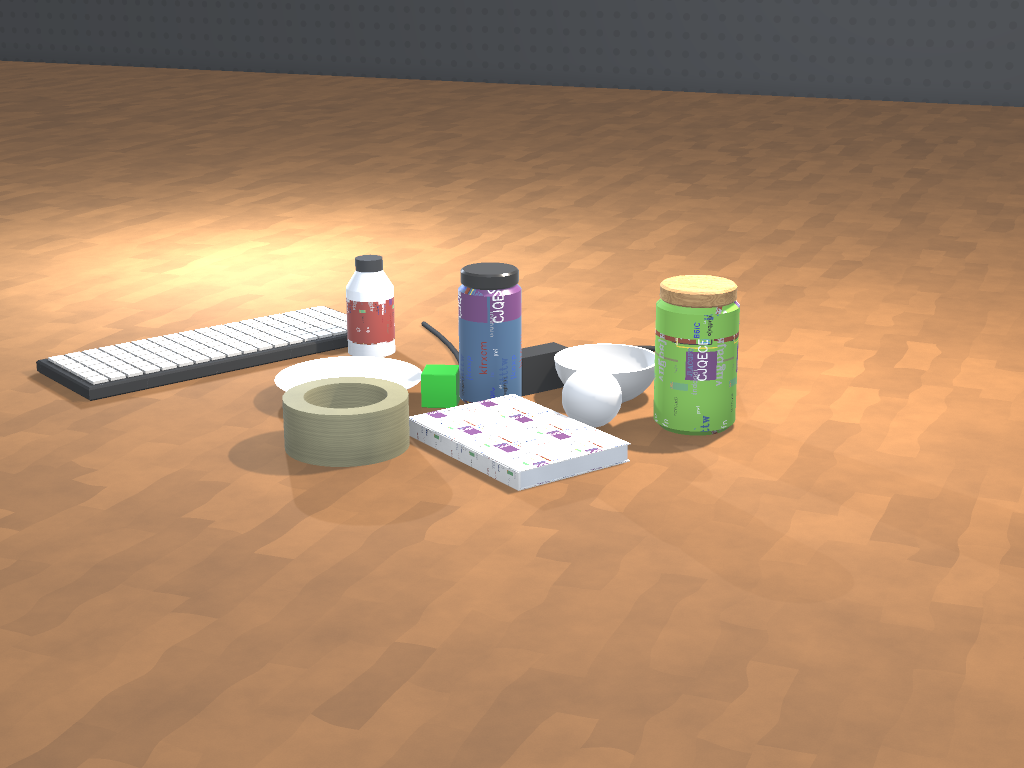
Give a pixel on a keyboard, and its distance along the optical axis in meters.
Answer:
(197,353), 1.641 meters

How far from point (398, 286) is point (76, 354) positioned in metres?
0.484

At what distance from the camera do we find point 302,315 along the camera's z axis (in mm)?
1790

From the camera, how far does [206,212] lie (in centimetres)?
247.1

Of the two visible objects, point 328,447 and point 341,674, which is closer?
point 341,674

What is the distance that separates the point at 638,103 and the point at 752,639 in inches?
112.73

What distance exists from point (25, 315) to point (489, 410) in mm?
703

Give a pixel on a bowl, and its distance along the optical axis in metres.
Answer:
[611,363], 1.581 metres

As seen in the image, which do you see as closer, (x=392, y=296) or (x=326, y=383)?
(x=326, y=383)

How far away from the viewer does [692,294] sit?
139.4cm

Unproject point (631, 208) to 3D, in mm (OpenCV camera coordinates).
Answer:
(192, -283, 2491)

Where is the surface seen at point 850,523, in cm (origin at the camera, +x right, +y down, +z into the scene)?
(27.0, 11.1, 123.3)

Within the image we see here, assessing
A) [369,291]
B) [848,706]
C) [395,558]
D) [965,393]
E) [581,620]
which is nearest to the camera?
[848,706]

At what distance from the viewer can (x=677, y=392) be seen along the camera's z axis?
1.423 m

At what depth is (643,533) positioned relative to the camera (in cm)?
121.5

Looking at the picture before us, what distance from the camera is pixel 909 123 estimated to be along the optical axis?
3418mm

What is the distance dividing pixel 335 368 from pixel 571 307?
1.293ft

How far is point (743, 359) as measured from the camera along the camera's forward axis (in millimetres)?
1673

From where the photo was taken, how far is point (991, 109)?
363.9 cm
